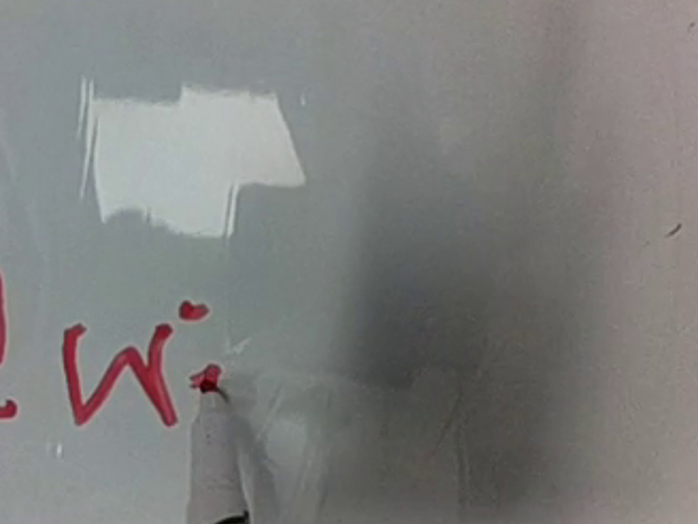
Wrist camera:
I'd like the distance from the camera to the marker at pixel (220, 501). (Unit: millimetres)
The camera is 109 millimeters from the marker at pixel (220, 501).
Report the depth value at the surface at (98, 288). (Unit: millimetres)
Approximately 136 millimeters.
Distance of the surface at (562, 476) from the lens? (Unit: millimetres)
The surface at (562, 476) sits about 145 millimeters away.
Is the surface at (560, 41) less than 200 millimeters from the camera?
Yes.
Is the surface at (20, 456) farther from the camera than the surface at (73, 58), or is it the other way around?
The surface at (20, 456), I'd say.
